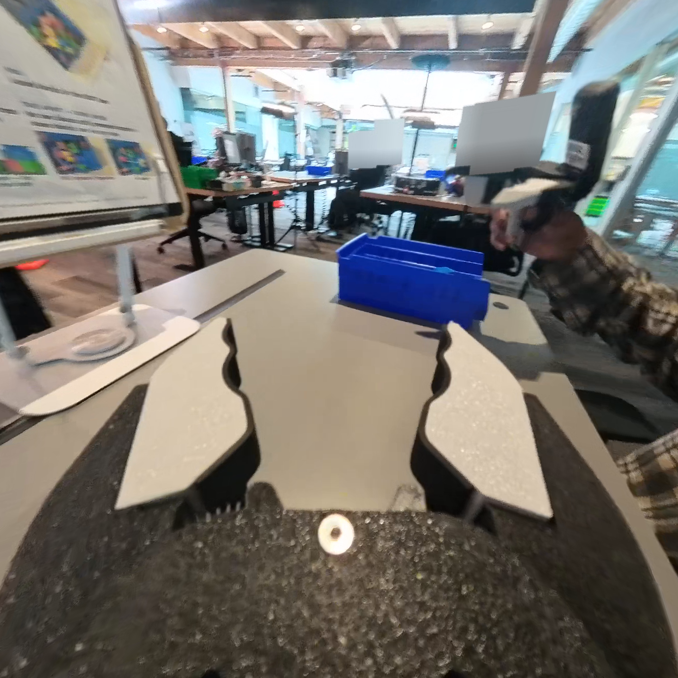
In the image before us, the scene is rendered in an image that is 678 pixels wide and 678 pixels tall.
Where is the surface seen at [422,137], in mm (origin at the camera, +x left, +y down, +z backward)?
(-1432, -3449, -4878)

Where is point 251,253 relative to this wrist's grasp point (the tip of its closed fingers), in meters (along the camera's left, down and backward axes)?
(0.254, -0.238, -0.681)

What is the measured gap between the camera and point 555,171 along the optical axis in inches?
13.98

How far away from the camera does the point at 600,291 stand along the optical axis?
403mm

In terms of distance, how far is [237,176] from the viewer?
2.790 m

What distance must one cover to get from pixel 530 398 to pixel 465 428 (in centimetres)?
2.6

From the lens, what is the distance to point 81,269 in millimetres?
2454

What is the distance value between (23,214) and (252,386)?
274 millimetres

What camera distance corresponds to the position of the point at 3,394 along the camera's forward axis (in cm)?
31.2

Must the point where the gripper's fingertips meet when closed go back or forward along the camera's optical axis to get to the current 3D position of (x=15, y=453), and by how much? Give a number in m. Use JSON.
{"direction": "forward", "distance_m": 0.116}

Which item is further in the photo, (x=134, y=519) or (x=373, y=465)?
(x=373, y=465)

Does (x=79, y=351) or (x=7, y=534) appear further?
(x=79, y=351)

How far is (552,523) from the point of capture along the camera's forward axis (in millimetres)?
56

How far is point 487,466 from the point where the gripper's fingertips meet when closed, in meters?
0.094

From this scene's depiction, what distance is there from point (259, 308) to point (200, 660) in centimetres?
53.3

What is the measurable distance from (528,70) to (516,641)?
14.193 ft

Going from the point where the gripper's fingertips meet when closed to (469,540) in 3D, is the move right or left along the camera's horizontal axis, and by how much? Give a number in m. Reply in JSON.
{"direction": "right", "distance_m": 0.023}

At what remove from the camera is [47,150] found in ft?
0.912

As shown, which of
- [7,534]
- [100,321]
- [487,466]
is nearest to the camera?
[487,466]

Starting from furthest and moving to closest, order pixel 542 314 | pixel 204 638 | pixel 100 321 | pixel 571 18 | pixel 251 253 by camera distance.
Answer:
pixel 571 18 → pixel 542 314 → pixel 251 253 → pixel 100 321 → pixel 204 638

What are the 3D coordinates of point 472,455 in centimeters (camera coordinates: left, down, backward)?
(-3.2, 2.8, -6.7)

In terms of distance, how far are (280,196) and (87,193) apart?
2.905 metres

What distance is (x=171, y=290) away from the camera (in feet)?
1.888

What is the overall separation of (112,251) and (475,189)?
3.592 metres

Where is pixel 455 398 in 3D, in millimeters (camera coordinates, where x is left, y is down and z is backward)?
(-34, 17, -83)

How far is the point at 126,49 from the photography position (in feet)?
1.094

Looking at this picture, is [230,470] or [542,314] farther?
[542,314]
